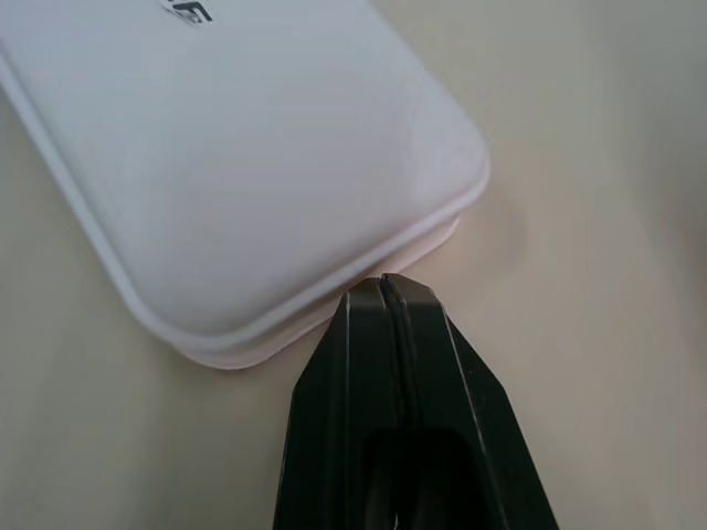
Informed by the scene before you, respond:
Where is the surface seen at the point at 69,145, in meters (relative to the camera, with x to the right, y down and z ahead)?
(-0.057, -0.025, 0.089)

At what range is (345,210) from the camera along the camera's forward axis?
89mm

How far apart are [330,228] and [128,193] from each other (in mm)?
40

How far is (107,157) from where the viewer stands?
0.289ft

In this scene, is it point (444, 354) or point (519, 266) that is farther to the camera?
point (519, 266)

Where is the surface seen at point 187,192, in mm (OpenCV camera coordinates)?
(-32, -14, 86)

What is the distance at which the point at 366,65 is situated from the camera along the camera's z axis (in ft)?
0.343

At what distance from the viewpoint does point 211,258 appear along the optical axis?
81 millimetres

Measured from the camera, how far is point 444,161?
0.095 metres

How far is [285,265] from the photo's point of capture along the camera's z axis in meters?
0.082

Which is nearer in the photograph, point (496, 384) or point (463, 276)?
point (496, 384)

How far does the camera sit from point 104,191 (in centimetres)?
8.5

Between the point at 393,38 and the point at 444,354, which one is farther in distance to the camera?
the point at 393,38

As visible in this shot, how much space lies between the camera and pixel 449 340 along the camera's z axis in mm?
66

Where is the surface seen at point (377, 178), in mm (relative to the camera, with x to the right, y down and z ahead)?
(6, -18, 91)

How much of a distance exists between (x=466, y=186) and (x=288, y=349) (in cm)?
5.3

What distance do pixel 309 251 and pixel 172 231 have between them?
0.086 feet

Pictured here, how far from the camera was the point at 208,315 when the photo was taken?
77 mm

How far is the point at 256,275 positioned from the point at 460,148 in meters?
0.054
